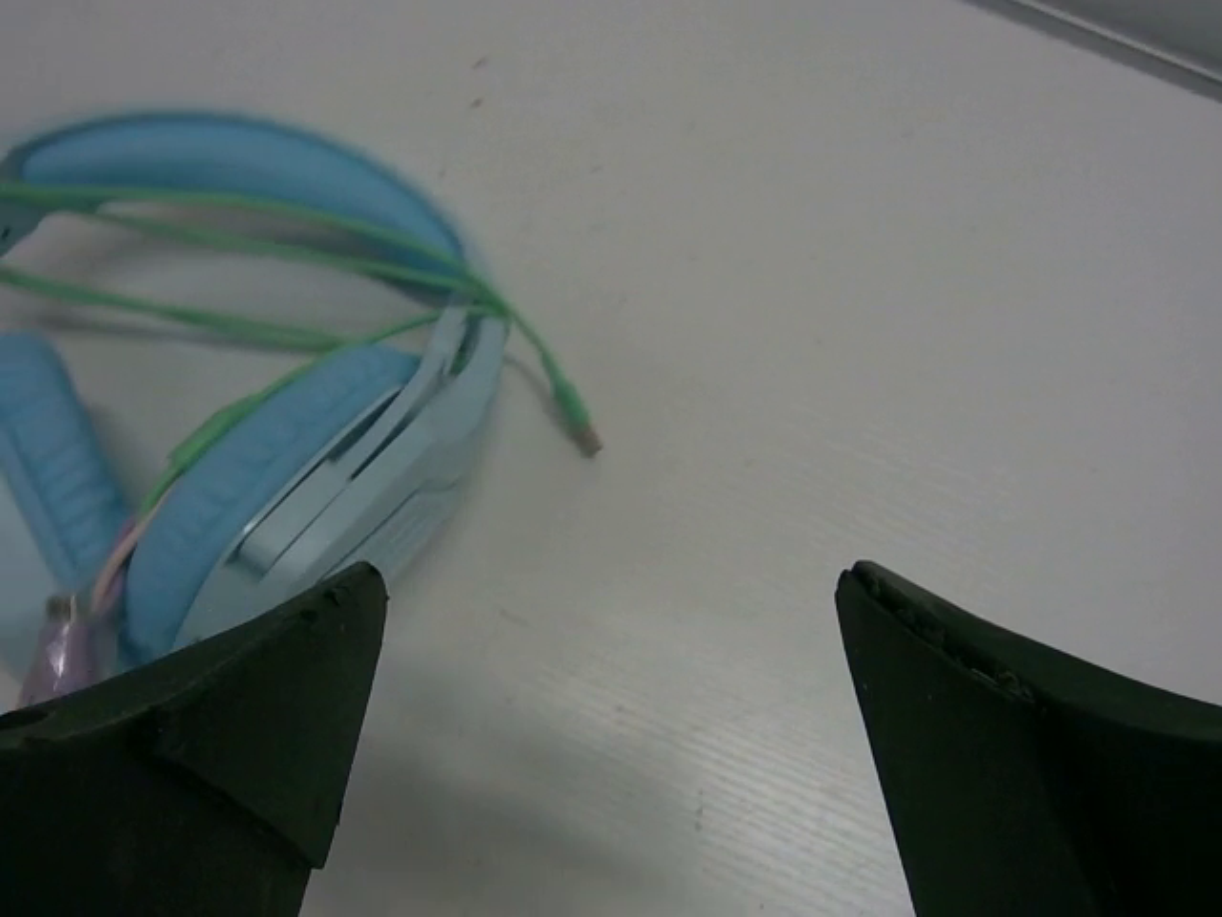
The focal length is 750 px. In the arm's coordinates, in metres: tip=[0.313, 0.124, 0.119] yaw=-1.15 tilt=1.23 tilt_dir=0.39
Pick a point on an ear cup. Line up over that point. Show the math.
Ear cup: pixel (270, 447)
Going straight down, the gripper lands at: (585, 666)
Gap right in the image ≈ -0.085 m
Gap up in the image ≈ 0.042 m
Image right, in the arm's axes = (cos(yaw), sin(yaw)) = (cos(-1.15), sin(-1.15)) = (0.408, -0.913)
Image up, in the arm's axes = (-sin(yaw), cos(yaw)) = (0.913, 0.408)
Move = gap right × image right + gap up × image up = -0.085 × (0.408, -0.913) + 0.042 × (0.913, 0.408) = (0.004, 0.095) m
Target = tip + move = (0.313, 0.124) + (0.004, 0.095) = (0.317, 0.219) m
Length of the move = √(0.004² + 0.095²) = 0.095 m
Lined up before moving (within 0.02 m)? 0.095 ≥ 0.02, so no
